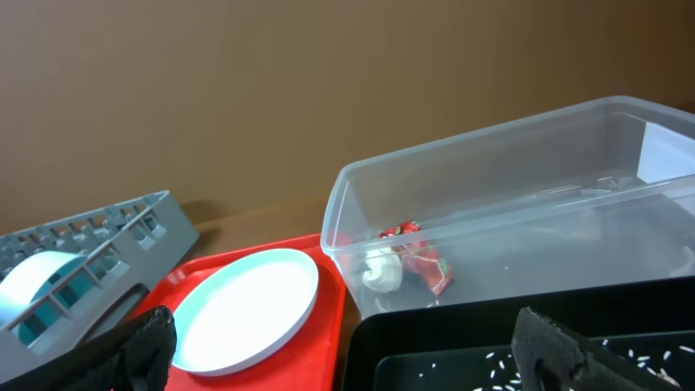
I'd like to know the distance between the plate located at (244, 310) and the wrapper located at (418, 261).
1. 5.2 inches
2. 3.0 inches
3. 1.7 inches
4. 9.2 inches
4.
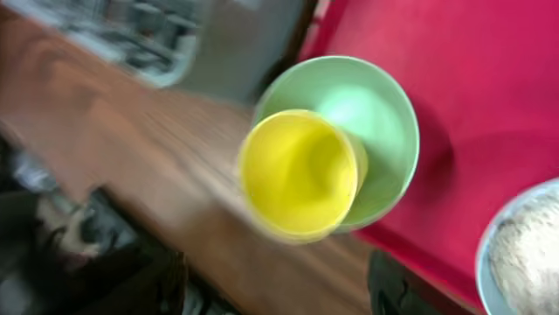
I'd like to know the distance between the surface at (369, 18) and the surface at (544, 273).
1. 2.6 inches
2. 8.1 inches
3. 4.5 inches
2.
